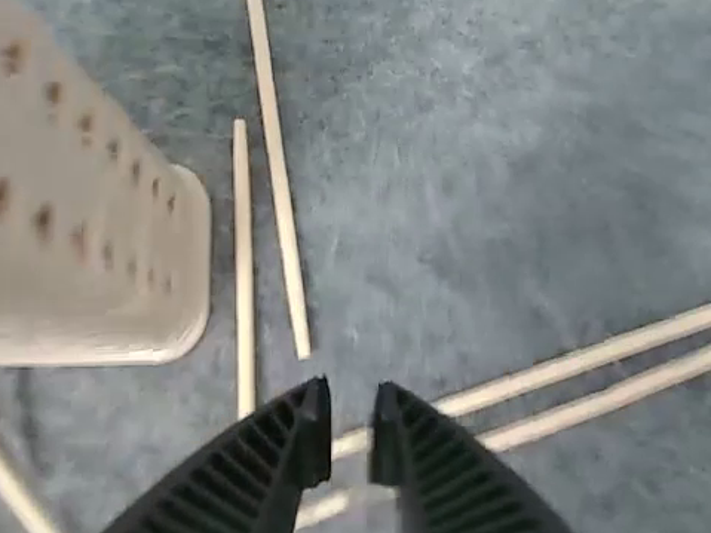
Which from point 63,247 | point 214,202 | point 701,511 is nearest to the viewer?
point 63,247

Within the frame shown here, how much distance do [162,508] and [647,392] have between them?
183 millimetres

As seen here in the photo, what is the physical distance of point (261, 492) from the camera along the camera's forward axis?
0.326 feet

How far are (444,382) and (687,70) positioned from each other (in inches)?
5.89

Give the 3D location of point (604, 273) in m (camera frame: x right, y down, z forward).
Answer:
(0.089, 0.003, 0.236)

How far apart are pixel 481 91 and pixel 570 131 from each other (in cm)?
3.7

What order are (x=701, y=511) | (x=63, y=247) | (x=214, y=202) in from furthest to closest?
(x=214, y=202)
(x=701, y=511)
(x=63, y=247)

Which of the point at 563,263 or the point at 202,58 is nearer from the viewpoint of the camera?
the point at 563,263

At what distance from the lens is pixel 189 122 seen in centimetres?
26.6

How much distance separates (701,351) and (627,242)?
4.5cm

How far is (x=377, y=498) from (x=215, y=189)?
0.128m

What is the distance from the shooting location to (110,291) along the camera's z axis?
17.7cm

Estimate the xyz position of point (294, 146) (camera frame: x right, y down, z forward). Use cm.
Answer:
(-2.3, -4.6, 25.8)

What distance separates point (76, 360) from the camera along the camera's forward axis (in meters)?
0.244

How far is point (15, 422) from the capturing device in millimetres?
243

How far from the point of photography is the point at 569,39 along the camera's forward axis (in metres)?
0.259

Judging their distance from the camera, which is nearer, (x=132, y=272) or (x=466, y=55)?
(x=132, y=272)

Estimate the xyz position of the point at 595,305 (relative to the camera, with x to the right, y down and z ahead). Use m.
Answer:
(0.085, 0.014, 0.233)

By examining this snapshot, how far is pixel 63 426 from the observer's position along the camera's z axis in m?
0.241

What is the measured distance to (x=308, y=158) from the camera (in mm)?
257

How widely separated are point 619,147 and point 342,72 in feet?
0.358

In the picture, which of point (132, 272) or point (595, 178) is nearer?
point (132, 272)

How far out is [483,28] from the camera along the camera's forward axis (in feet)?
0.864
